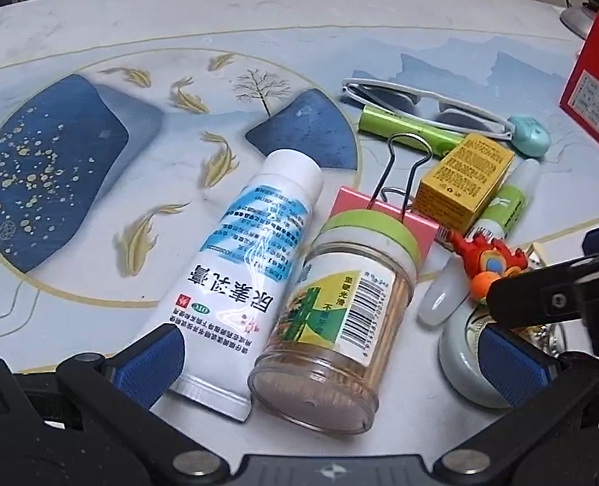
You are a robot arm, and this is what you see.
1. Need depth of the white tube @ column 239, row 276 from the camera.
about 183mm
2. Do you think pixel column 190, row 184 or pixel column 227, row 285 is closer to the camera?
pixel column 227, row 285
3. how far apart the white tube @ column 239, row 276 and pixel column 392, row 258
about 61mm
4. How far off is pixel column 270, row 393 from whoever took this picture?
about 151mm
